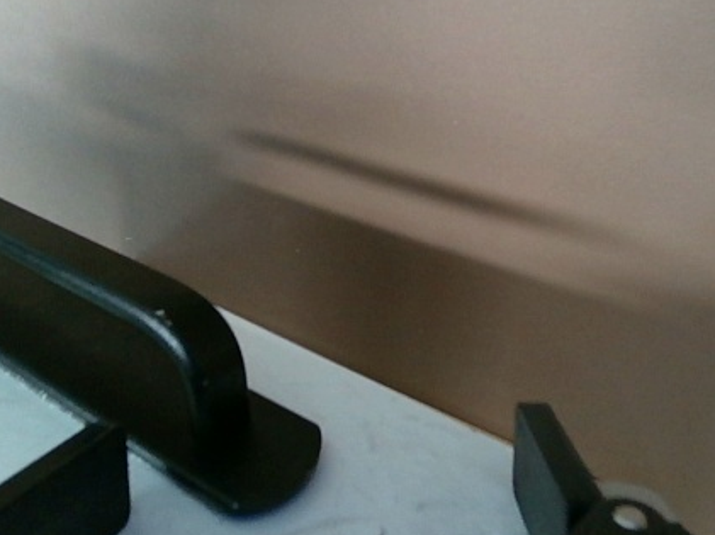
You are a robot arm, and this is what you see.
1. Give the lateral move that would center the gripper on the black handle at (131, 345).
2.1in left, roughly.
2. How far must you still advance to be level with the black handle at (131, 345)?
About 0.7in along the axis.
